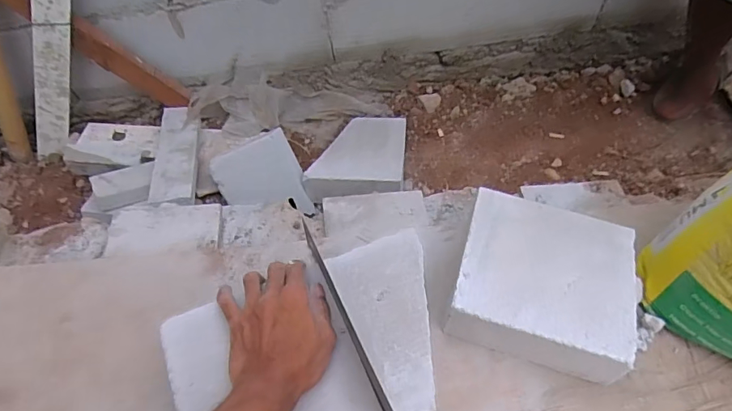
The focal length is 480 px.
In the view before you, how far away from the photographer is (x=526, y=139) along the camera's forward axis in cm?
104.9

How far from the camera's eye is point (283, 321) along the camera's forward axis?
1.523 feet

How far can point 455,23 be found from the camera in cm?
104.7

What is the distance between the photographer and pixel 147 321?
0.589m

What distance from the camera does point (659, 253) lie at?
0.591 m

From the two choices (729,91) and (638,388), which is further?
(729,91)

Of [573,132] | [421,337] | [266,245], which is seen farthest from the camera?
[573,132]

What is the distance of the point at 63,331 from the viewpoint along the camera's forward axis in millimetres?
581

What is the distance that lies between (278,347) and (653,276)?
458mm

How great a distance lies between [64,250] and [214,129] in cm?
46.5

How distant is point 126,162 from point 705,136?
3.925 feet

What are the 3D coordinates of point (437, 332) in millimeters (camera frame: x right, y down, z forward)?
(87, 155, 588)

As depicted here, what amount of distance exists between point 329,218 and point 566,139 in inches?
24.15

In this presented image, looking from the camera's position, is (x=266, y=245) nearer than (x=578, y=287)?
No

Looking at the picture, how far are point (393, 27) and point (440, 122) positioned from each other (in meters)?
0.233

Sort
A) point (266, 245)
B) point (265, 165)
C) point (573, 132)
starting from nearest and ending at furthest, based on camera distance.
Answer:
point (266, 245), point (265, 165), point (573, 132)

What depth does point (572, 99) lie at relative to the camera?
1091mm

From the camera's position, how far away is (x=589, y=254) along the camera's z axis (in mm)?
570

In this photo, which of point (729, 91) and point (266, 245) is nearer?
point (266, 245)

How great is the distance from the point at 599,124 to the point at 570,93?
100mm

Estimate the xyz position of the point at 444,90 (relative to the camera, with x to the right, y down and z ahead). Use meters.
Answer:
(0.184, -0.269, 1.128)

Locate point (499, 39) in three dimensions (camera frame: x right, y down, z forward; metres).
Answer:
(0.299, -0.373, 1.084)

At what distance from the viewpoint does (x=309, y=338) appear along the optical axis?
46.3 cm
